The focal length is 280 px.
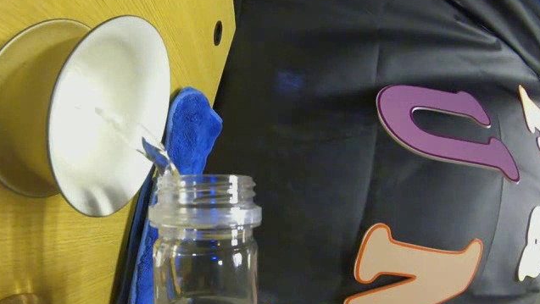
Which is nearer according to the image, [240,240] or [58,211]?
[240,240]

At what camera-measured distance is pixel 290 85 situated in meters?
0.532

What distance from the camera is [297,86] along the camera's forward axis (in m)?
0.530

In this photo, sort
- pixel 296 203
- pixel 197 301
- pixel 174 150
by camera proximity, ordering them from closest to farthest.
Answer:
pixel 197 301 → pixel 174 150 → pixel 296 203

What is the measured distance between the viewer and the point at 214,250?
84 millimetres

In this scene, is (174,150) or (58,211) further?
(174,150)

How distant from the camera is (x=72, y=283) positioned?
18.5 cm

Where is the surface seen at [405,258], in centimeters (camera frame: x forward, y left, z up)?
(44.3, -27.5, -21.4)

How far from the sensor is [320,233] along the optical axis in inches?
18.69

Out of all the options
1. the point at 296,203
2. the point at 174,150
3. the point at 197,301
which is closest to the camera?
the point at 197,301

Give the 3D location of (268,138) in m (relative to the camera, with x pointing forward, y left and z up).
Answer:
(0.536, 0.003, 0.031)

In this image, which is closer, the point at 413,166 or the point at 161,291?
the point at 161,291

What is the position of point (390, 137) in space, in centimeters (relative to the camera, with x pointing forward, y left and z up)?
(51.7, -24.6, 4.0)

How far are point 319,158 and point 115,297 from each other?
0.439m

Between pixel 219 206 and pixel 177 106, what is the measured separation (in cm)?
26.8

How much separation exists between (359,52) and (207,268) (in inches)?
21.49

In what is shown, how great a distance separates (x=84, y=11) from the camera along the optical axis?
0.149 metres

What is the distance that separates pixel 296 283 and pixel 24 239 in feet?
1.461

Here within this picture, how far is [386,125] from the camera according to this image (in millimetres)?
504

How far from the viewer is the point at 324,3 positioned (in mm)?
491

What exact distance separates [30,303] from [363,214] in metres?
0.517

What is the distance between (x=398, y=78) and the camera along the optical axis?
1.715 ft

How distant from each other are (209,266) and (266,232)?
0.417m
